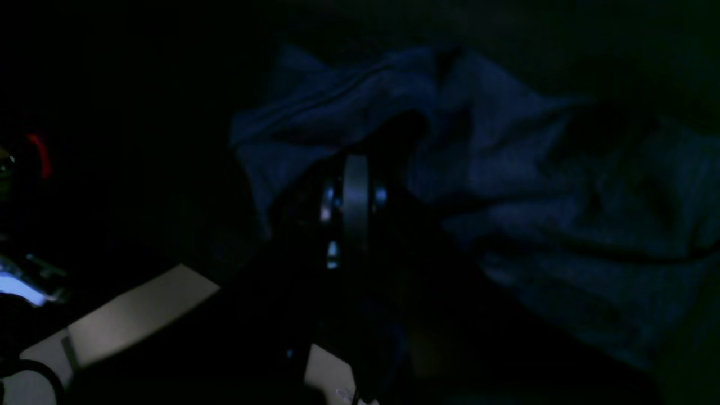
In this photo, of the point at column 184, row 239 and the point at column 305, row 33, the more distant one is the point at column 184, row 239.
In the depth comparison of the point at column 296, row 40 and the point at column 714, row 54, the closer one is the point at column 714, row 54.
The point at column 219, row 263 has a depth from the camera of 10.5 inches.
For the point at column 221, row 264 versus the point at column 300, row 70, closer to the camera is the point at column 300, row 70.
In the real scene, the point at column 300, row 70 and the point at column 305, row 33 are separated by 0.8 inches, point to point.
